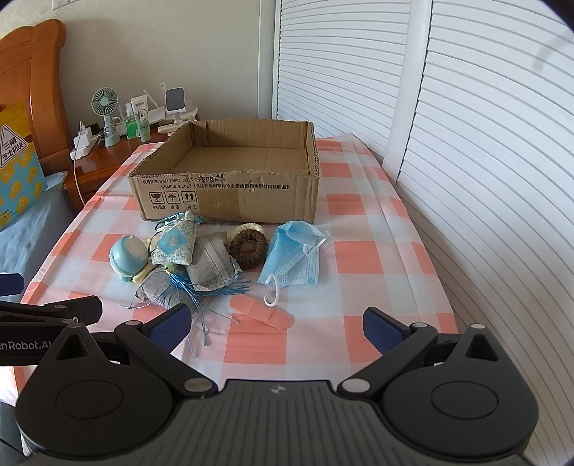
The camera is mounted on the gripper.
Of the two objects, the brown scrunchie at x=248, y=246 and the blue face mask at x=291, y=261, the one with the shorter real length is the brown scrunchie.
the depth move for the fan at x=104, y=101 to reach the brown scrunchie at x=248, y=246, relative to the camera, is closer
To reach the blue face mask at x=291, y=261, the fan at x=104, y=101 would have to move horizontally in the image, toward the right.
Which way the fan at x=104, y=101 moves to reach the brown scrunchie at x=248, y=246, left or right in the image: right.
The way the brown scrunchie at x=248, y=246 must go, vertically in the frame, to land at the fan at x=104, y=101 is up.
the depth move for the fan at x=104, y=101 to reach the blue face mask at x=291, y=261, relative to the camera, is closer
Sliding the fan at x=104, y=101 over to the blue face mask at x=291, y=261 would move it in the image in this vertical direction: down.
